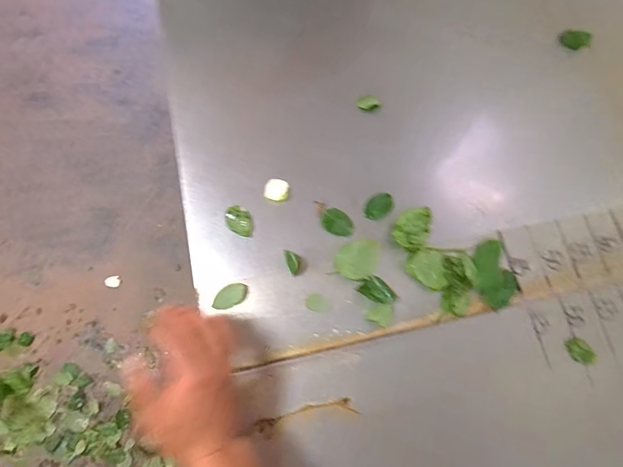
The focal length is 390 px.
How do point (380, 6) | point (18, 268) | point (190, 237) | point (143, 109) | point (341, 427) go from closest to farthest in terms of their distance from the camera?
point (341, 427)
point (190, 237)
point (380, 6)
point (18, 268)
point (143, 109)

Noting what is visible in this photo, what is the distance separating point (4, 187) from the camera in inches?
49.73

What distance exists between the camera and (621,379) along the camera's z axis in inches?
20.77

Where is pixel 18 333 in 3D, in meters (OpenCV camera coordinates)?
(-0.863, 0.294, 1.143)

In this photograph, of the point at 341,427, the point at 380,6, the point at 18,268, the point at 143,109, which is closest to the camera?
the point at 341,427

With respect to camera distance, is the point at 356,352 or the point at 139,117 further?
the point at 139,117

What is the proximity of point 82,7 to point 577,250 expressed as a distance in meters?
1.702

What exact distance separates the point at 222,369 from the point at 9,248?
117.9cm

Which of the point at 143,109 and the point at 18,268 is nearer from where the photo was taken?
the point at 18,268

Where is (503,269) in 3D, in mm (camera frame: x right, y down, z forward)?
(273, 52, 554)

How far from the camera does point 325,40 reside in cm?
64.5

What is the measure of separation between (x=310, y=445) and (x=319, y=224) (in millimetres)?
286

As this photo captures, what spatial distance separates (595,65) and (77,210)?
4.664 feet

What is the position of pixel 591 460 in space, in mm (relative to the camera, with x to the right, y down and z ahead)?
(372, 301, 517)

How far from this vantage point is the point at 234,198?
0.569 m

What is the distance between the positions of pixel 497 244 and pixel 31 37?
164.1cm

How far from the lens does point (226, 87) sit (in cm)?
58.3

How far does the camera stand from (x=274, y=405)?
0.494 m

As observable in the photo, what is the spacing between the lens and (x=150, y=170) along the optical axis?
1.320m

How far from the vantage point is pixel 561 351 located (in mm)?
542

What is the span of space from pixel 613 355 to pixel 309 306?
429 mm

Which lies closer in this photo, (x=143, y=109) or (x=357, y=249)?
(x=357, y=249)

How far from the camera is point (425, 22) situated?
2.229ft
